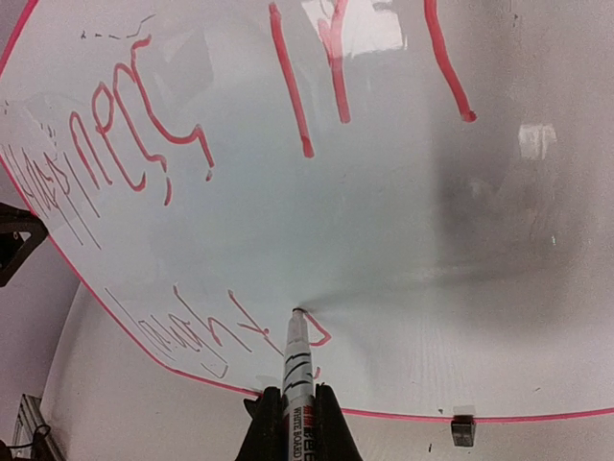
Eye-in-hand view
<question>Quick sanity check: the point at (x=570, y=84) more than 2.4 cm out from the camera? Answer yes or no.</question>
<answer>Yes</answer>
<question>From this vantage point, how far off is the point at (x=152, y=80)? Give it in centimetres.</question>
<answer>9.8 cm</answer>
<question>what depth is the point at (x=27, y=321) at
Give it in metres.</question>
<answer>0.461 m</answer>
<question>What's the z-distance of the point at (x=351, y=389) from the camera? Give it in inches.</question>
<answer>7.2 in</answer>
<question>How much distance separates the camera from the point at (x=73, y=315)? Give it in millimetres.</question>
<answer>501 mm</answer>
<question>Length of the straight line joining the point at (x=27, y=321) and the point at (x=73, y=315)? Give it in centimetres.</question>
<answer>10.4 cm</answer>
